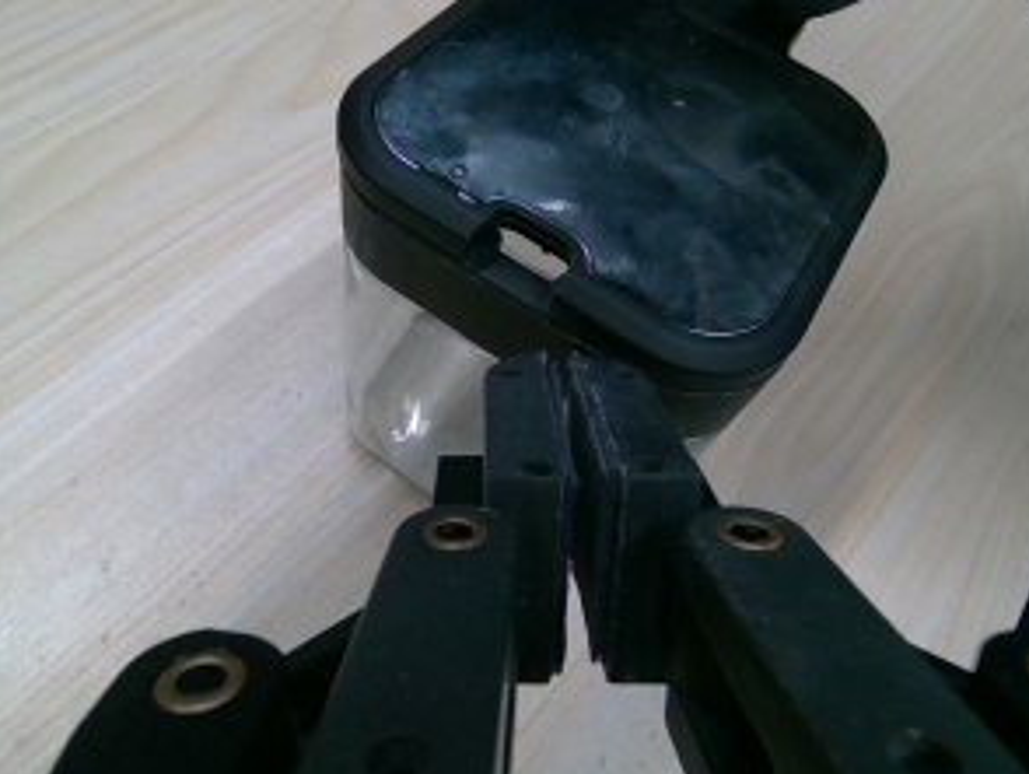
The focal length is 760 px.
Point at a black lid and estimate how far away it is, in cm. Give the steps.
Pixel: (593, 124)
Endpoints: (389, 53), (830, 273)
Span in pixels = √((830 - 389)² + (273 - 53)²) = 493 px
Actual span ≈ 7.2 cm
Distance from the camera = focal length · actual span / span in pixels = 760 · 7.2 / 493 = 11.1 cm
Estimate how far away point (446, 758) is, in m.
0.050
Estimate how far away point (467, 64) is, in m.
0.115
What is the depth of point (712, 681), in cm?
7.2
